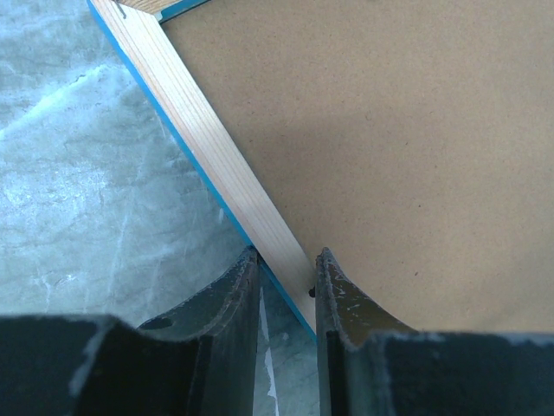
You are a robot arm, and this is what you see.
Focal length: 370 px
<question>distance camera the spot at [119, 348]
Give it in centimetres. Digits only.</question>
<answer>4</answer>
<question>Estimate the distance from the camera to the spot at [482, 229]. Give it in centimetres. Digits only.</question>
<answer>18</answer>
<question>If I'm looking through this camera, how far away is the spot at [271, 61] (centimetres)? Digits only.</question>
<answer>15</answer>
